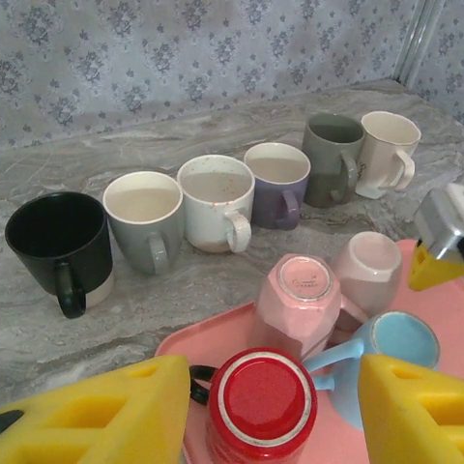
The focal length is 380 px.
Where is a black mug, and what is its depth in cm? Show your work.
Position in the image: (59, 242)
Endpoints: (35, 199), (109, 293)
Span in the image = sqrt((109 - 35)**2 + (293 - 199)**2) = 120 px
Actual span ~ 12.2 cm
Distance from the camera = focal length * actual span / span in the image = 380 * 12.2 / 120 = 38.6 cm
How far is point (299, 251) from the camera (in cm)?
50.0
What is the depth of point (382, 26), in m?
0.831
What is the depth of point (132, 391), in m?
0.070
